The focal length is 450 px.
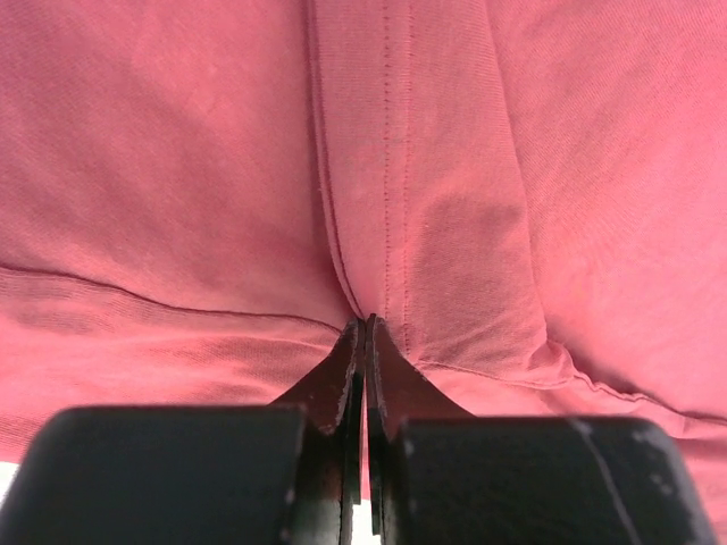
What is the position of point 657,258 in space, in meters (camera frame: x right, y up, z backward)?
(0.118, 0.007, -0.180)

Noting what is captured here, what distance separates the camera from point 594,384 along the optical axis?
20.4 cm

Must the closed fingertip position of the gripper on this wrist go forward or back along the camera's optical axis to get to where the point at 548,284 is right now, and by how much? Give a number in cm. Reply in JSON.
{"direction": "forward", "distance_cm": 2.4}

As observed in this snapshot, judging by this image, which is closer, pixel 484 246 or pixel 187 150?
pixel 187 150

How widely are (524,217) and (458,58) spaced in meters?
0.056

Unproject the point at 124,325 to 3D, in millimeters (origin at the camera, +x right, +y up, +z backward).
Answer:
(-74, -15, -133)

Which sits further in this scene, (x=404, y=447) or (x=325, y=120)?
(x=325, y=120)

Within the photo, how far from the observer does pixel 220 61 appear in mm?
109

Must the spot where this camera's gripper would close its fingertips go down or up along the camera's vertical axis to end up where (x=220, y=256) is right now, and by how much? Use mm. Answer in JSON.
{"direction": "up", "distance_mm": 24}

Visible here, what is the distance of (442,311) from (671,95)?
0.338 feet

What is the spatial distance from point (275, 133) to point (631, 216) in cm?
13.3

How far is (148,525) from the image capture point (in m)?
0.030

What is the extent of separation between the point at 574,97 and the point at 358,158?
70mm

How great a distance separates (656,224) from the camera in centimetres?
17.1

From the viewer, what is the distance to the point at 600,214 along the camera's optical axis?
0.531 feet

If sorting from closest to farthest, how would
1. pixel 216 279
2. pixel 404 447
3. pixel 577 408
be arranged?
1. pixel 404 447
2. pixel 216 279
3. pixel 577 408

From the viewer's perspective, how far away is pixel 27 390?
0.145 metres

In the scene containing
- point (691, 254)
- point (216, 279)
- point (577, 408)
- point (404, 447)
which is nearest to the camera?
point (404, 447)

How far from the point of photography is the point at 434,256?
149 mm

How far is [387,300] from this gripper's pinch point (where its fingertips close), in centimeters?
1.3

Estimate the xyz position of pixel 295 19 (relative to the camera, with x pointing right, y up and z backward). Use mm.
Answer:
(-18, 62, -108)

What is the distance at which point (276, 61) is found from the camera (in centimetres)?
11.2

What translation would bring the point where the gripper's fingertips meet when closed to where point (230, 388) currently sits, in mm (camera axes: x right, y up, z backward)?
(-50, -24, -14)

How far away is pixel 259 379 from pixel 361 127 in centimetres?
9.7

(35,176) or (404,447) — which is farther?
(35,176)

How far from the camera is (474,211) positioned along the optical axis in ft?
0.473

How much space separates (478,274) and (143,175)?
10.7cm
